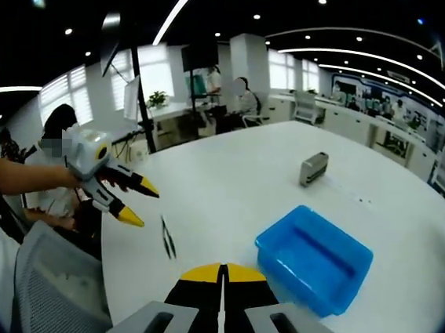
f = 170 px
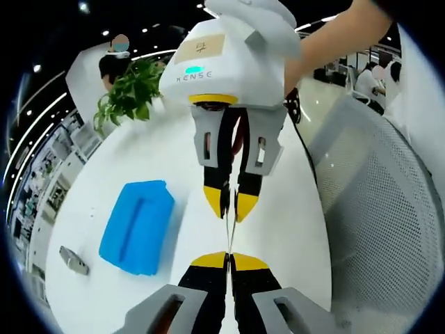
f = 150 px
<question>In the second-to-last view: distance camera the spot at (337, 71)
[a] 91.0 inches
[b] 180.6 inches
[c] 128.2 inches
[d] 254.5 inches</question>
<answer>b</answer>
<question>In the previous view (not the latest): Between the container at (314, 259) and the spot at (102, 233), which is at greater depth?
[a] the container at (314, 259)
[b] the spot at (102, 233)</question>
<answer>b</answer>
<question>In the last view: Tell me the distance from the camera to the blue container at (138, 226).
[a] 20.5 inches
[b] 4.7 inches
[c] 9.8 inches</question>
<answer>c</answer>
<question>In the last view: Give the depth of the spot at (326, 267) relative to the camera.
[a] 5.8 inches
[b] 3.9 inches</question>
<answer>a</answer>
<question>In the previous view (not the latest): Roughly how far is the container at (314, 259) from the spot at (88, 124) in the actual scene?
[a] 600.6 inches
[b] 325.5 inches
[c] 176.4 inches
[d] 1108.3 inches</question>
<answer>c</answer>
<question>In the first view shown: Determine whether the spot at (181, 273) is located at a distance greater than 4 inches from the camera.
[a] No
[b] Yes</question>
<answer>b</answer>
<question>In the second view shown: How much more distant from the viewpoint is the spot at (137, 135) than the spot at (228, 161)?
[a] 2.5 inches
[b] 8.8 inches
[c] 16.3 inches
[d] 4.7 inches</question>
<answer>c</answer>
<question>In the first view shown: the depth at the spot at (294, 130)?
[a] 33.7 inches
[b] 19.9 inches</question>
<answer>a</answer>
